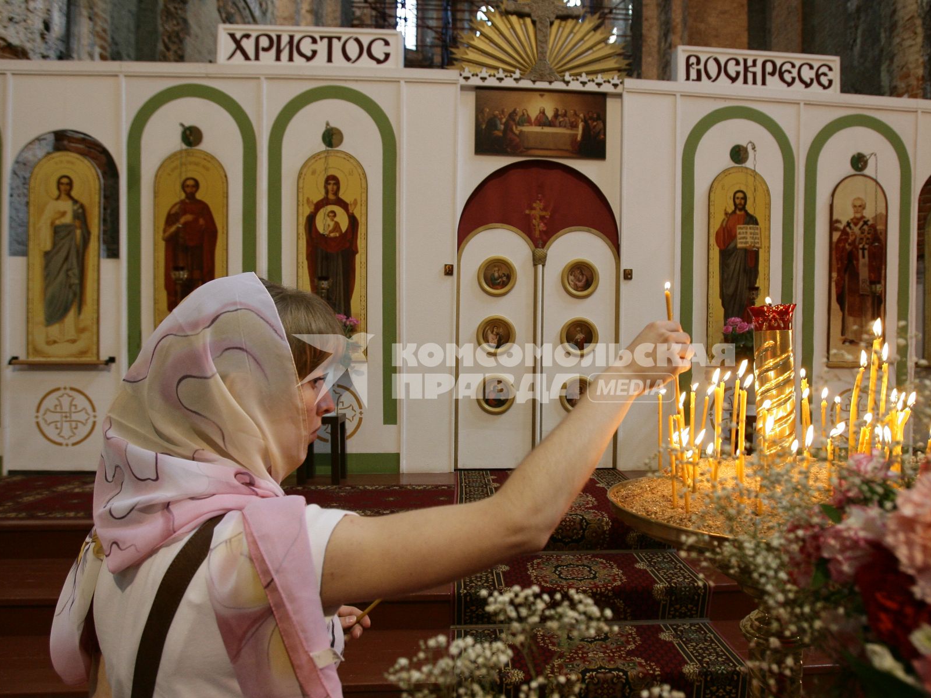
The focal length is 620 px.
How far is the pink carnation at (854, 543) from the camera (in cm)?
80.5
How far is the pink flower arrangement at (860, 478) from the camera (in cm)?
97.9
